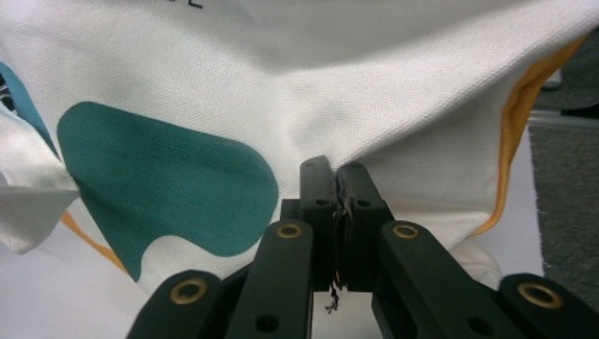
The scene depth at the bag at (x=283, y=91) is 0.15 m.
The scene depth at point (x=423, y=64) is 0.10 m.
The scene depth at point (x=447, y=205) is 0.15 m.
The scene depth at point (x=293, y=222) is 0.08 m.
The scene depth at point (x=392, y=312) is 0.07 m.
The scene depth at point (x=113, y=62) is 0.17 m.
Between point (x=120, y=287) and point (x=321, y=208), the one closer to the camera is point (x=321, y=208).
